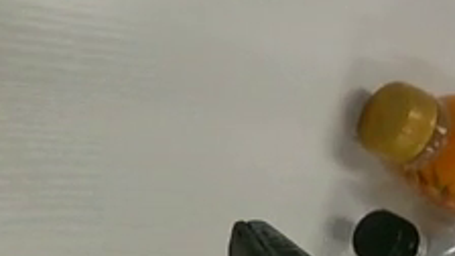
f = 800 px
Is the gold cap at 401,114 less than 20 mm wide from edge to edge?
No.
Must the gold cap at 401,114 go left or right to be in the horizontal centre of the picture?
Left.
